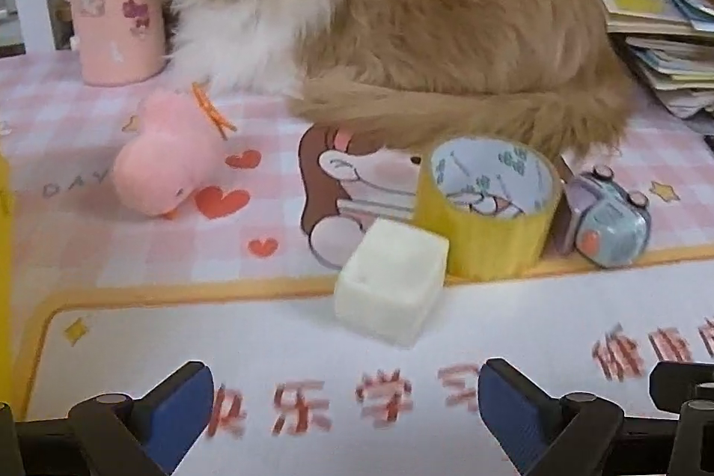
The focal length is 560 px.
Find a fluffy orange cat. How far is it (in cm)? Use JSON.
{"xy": [406, 24], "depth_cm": 39.9}
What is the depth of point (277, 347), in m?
0.256
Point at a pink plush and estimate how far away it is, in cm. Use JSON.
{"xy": [173, 156], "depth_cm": 30.4}
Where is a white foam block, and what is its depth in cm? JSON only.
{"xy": [389, 287], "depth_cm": 25.1}
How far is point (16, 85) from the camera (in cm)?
46.5
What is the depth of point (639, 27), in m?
0.445
